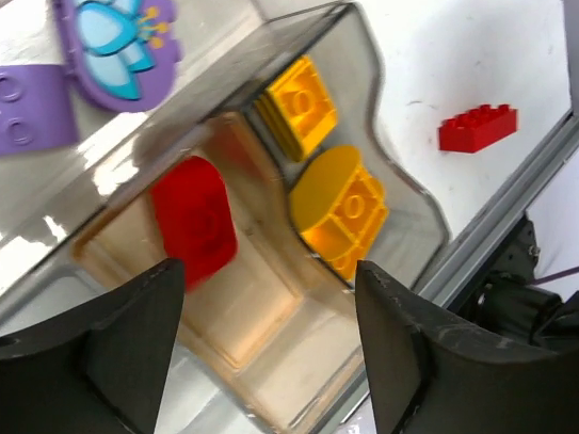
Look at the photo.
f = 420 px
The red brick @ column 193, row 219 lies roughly 0.068 meters from the fingertips.
